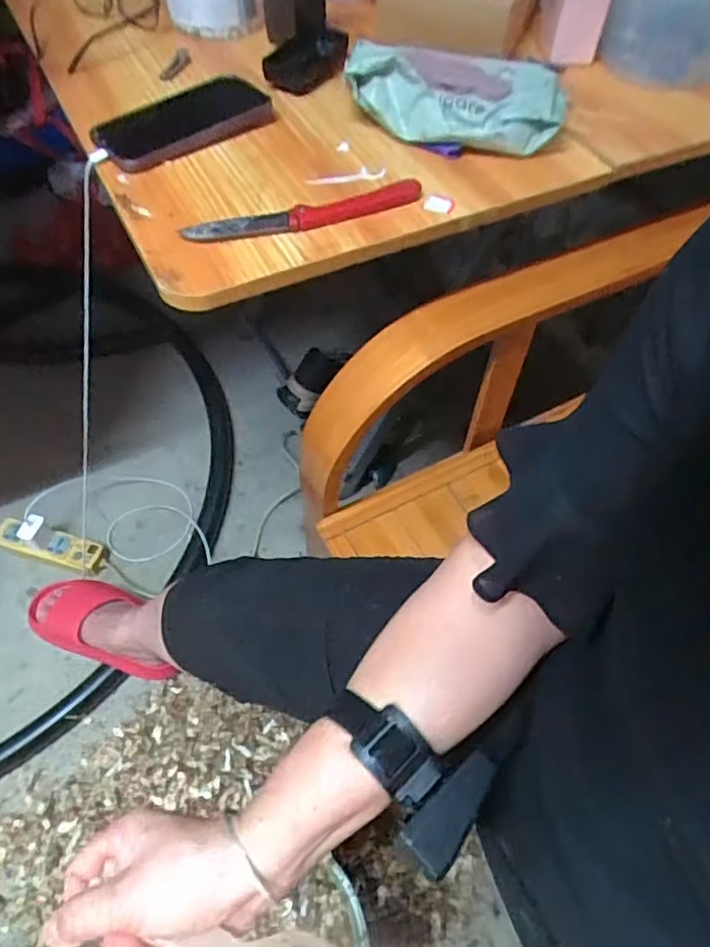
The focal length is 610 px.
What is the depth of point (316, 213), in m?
0.495
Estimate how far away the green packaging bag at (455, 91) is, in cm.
56.3
